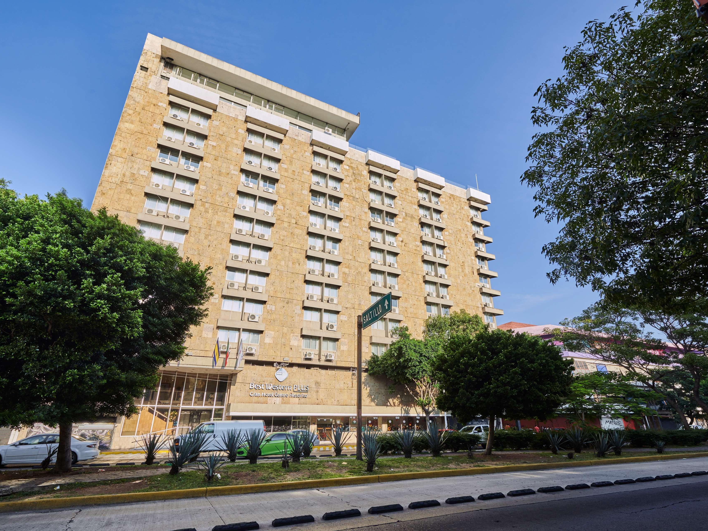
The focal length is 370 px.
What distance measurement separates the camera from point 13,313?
1007 cm

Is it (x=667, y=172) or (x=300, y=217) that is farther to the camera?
(x=300, y=217)

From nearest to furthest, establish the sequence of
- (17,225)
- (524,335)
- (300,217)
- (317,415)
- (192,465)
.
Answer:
(17,225), (192,465), (524,335), (317,415), (300,217)

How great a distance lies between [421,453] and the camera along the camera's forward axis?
59.7 feet

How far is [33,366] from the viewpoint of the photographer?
10.2 meters

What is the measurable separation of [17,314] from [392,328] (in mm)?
33120

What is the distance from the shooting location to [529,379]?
1772 cm

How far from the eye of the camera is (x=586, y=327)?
3516cm

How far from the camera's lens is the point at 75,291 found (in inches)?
404

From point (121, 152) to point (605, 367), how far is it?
2756 inches

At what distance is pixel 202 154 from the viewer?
35676 mm

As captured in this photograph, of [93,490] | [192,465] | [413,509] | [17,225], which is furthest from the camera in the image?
[192,465]

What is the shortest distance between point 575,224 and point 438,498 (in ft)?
26.8

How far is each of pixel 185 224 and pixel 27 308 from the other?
23509 millimetres

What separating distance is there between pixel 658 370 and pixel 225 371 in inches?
1565

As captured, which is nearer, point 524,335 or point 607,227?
point 607,227

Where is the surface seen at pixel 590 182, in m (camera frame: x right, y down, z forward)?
(6.33, -2.25, 10.16)

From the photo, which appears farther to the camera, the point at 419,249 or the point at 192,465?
the point at 419,249

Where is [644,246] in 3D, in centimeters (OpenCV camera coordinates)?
(697, -45, 914)

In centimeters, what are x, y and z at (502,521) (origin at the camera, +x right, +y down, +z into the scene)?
(255, 441, 644)

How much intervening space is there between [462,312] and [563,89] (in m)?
31.6

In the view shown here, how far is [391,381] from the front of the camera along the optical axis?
122 feet

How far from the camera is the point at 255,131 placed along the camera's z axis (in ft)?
131
